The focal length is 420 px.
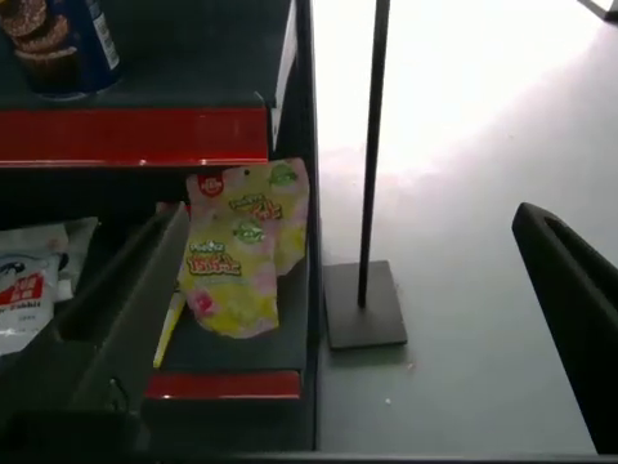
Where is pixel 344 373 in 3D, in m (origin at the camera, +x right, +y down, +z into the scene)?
(0.100, 0.398, 1.194)

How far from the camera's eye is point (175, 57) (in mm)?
349

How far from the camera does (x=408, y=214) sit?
156.6 cm

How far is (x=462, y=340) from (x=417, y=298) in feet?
0.603

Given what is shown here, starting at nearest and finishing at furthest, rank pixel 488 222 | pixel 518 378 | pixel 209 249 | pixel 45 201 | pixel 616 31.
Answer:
pixel 209 249, pixel 45 201, pixel 518 378, pixel 488 222, pixel 616 31

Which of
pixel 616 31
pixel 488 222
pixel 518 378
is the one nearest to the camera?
pixel 518 378

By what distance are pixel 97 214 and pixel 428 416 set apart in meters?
0.945

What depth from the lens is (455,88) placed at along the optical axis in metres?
2.061

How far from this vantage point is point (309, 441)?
2.945 ft

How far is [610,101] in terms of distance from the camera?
200.0 centimetres

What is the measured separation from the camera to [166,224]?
0.109m

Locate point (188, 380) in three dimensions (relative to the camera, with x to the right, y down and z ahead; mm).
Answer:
(-173, 215, 614)

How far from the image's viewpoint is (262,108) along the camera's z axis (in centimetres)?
29.6

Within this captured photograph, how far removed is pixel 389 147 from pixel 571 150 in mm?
784

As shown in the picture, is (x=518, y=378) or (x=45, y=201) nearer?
(x=45, y=201)

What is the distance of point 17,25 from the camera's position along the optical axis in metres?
0.262

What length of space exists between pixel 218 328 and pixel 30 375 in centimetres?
57.7

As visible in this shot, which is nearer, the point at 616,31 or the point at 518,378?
the point at 518,378

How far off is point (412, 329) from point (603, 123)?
1.432 metres

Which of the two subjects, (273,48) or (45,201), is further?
(45,201)

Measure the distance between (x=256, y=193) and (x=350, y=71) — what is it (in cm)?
172.4

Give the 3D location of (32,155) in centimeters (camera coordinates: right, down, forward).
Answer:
(-20.2, -5.6, 31.3)

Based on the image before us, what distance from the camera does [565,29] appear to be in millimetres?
2381
